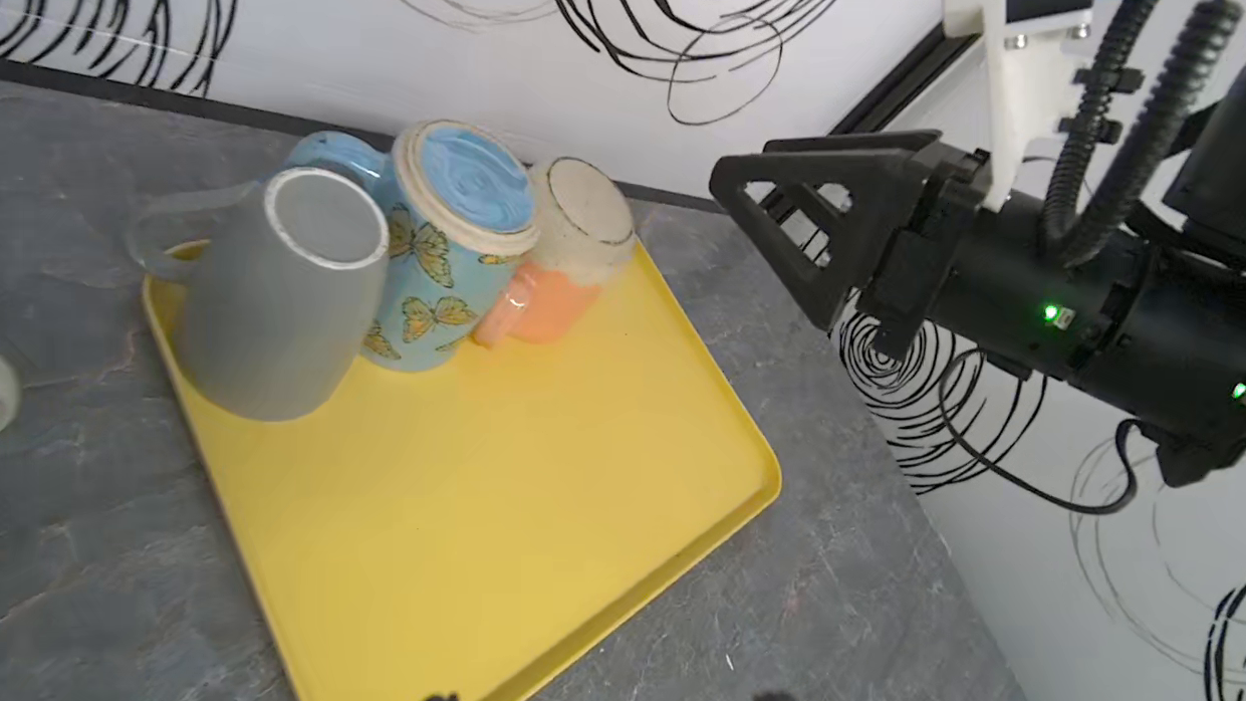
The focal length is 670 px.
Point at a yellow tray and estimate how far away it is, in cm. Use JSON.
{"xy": [460, 522], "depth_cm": 36.8}
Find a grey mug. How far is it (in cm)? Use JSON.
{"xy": [286, 275], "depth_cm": 27.6}
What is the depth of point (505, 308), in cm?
40.8
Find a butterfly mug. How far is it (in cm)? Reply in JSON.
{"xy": [447, 184], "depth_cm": 32.9}
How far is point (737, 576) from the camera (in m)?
0.473
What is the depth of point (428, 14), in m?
0.472
